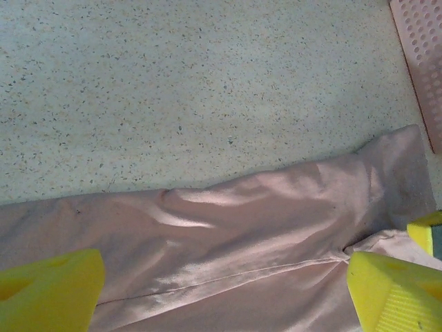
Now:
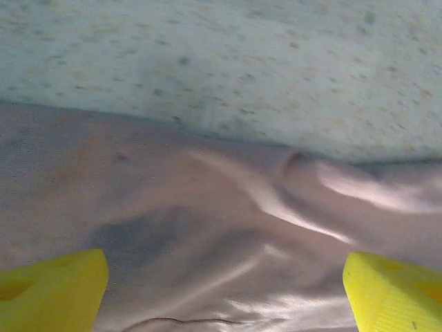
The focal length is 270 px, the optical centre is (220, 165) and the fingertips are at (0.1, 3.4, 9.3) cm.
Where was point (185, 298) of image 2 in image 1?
[128, 283]
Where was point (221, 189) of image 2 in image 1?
[133, 216]
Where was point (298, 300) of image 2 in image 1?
[196, 267]
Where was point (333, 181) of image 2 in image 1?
[188, 196]
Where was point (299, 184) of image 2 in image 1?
[172, 203]
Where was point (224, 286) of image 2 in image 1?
[150, 270]
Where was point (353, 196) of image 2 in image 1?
[203, 202]
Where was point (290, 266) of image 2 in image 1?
[185, 249]
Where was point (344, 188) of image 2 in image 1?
[196, 198]
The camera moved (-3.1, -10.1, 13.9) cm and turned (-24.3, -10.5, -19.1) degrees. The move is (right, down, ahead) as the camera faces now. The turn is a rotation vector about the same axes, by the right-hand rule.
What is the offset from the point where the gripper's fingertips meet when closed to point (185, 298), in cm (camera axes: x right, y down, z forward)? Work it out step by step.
Match in image 1: (128, 283)
Lens distortion: small
Corrected for the turn = (128, 283) rotated by (24.3, 10.5, 19.1) degrees = (173, 137)
Disparity in y = 137 - 298 = -161 px
Pixels from centre = 137 - 165 = -28 px
Depth = (focal length × move down - pixels from centre × move ahead) / disparity = (270 × (-10.1) - (-28) × 13.9) / (-161) = (-2727 - (-389.2)) / (-161) = -2337.8 / (-161) = 14.5 cm
Right of the camera = (x - centre x) × depth / focal length = (185 - 220) × 14.5 / 270 = -1.9 cm
Down from the camera = (y - centre y) × depth / focal length = (298 - 165) × 14.5 / 270 = 7.1 cm
From the fingertips = (right, down, depth) - fingertips = (-1.9, 7.1, 14.5) - (0.1, 3.4, 9.3) = (-2.0, 3.7, 5.2) cm
Between the fingers? no
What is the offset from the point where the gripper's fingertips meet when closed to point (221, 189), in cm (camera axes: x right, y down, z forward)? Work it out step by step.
Match in image 1: (133, 216)
Lens distortion: small
Corrected for the turn = (133, 216) rotated by (24.3, 10.5, 19.1) degrees = (191, 79)
Disparity in y = 79 - 189 = -110 px
Pixels from centre = 79 - 165 = -86 px
Depth = (focal length × move down - pixels from centre × move ahead) / disparity = (270 × (-10.1) - (-86) × 13.9) / (-110) = (-2727 - (-1195.4)) / (-110) = -1531.6 / (-110) = 13.9 cm
Right of the camera = (x - centre x) × depth / focal length = (221 - 220) × 13.9 / 270 = 0.1 cm
Down from the camera = (y - centre y) × depth / focal length = (189 - 165) × 13.9 / 270 = 1.2 cm
From the fingertips = (right, down, depth) - fingertips = (0.1, 1.2, 13.9) - (0.1, 3.4, 9.3) = (0.0, -2.2, 4.6) cm
Between the fingers? no
